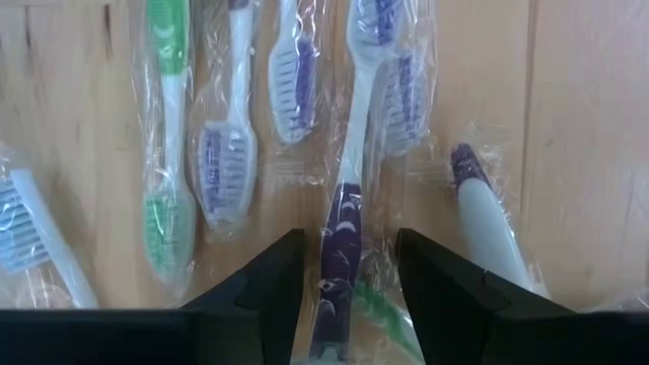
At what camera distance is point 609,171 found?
0.345 feet

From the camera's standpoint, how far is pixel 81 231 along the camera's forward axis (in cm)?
11.1

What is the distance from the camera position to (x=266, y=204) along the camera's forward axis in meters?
0.102

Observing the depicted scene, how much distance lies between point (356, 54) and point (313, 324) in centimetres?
8.3

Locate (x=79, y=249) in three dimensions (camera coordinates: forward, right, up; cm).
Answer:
(11.2, -8.5, -2.2)

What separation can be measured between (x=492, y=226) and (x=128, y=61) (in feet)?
0.402

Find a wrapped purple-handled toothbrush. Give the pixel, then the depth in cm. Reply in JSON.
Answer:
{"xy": [340, 228], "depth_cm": 9.3}

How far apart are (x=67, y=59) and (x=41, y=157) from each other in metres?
0.034

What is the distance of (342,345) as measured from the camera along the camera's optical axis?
98 mm

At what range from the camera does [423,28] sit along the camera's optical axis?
102 mm

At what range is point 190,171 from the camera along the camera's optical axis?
0.104 meters

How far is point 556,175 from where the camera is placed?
105mm

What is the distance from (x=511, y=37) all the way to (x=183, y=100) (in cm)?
10.5

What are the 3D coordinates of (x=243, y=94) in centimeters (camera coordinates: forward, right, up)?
(9.9, -2.5, 2.7)

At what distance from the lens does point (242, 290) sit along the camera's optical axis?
6.3 centimetres
